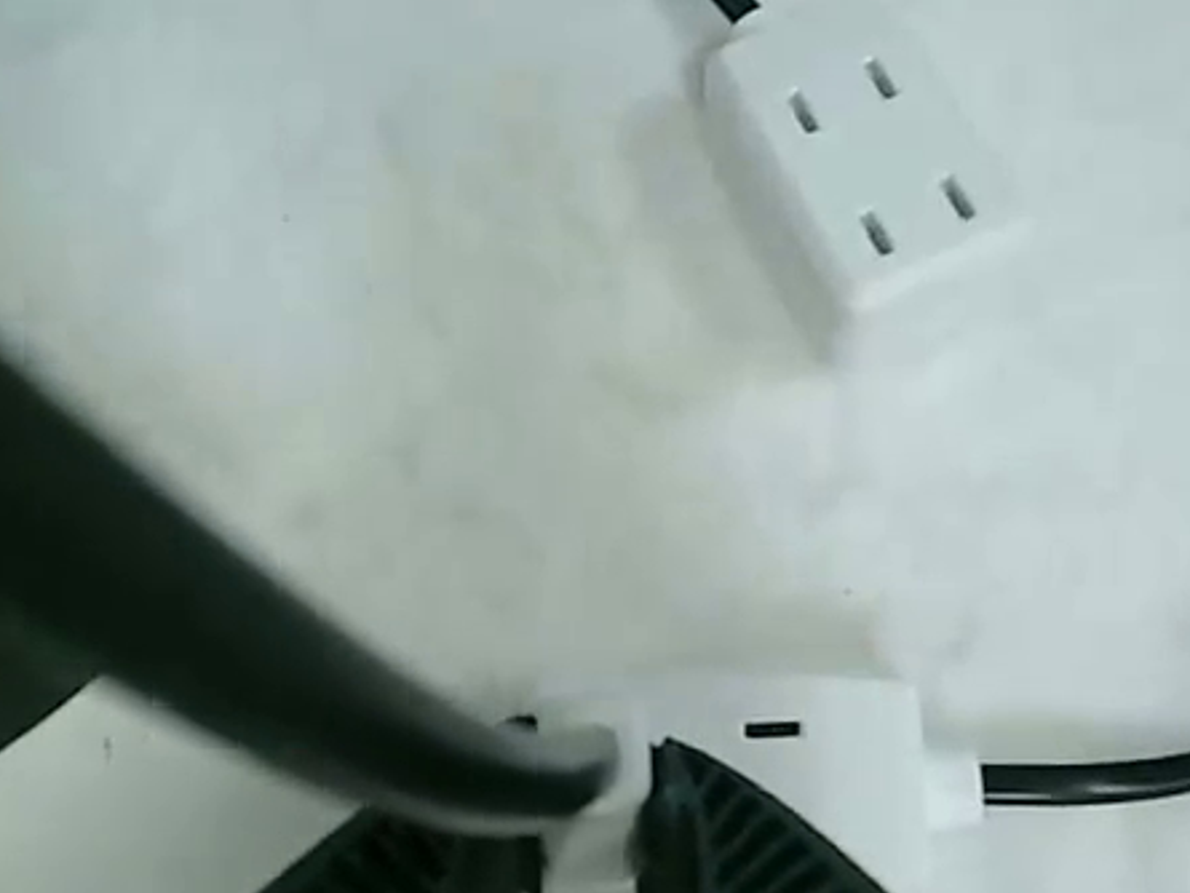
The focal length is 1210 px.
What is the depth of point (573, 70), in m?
0.208
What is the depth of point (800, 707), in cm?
14.8
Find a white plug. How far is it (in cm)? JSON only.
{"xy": [870, 185], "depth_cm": 17.2}
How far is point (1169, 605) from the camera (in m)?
0.170
